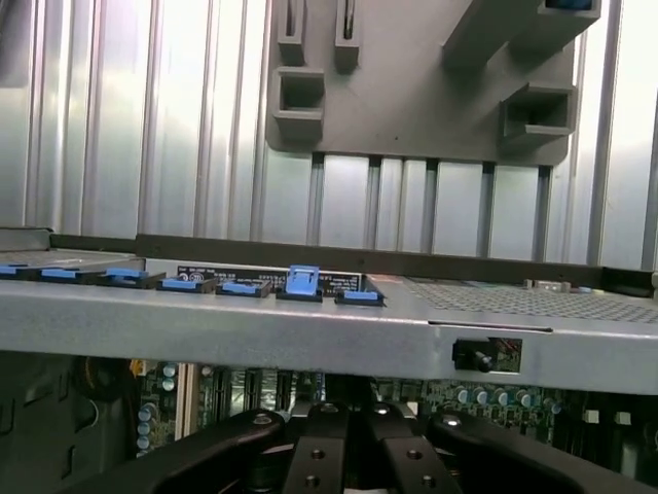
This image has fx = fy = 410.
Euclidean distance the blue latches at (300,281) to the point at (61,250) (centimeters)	21
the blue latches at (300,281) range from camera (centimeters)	15
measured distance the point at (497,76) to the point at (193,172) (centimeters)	22
